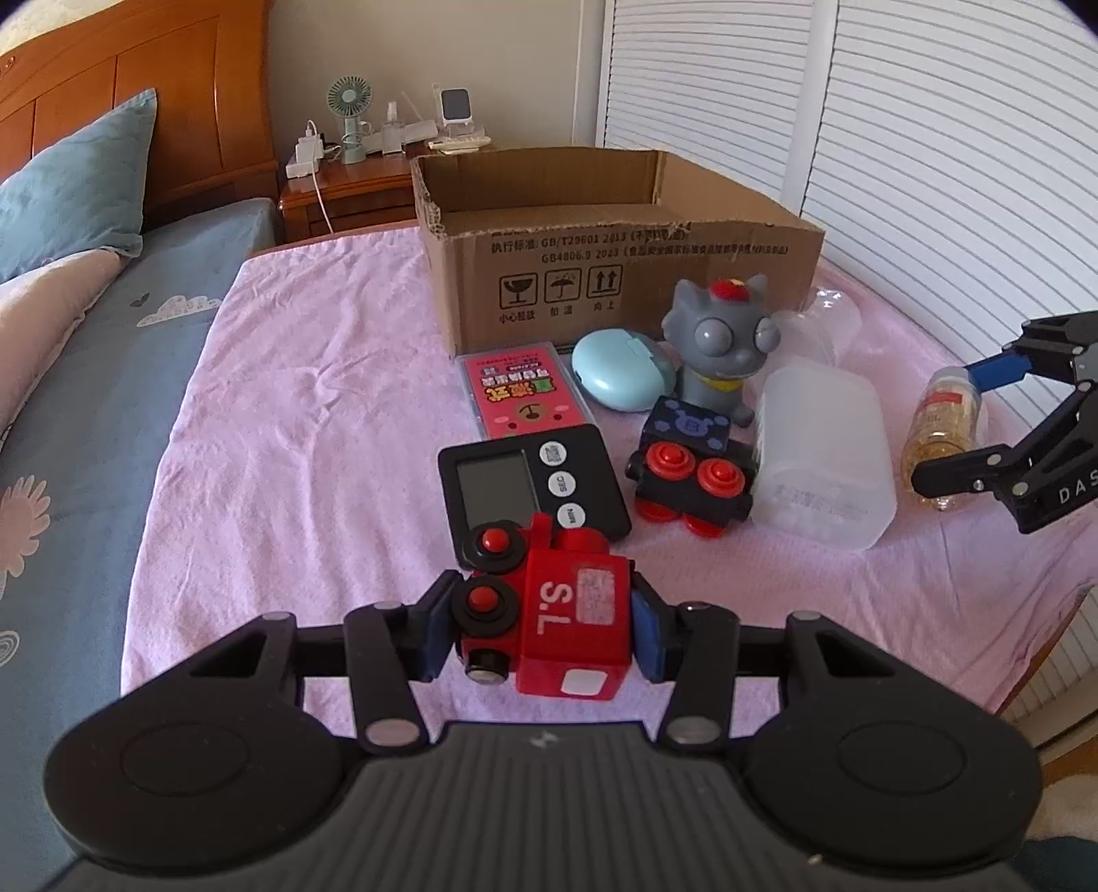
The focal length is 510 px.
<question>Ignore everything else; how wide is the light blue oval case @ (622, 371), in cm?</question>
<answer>about 5.6 cm</answer>
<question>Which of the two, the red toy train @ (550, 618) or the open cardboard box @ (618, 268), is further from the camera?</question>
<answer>the open cardboard box</answer>
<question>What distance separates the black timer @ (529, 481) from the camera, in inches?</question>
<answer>about 7.9 in</answer>
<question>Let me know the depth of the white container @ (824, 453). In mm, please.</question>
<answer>about 181 mm</answer>
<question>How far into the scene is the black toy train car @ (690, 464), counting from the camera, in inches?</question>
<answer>about 7.6 in</answer>
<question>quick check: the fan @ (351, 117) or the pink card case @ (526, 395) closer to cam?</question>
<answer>the pink card case</answer>
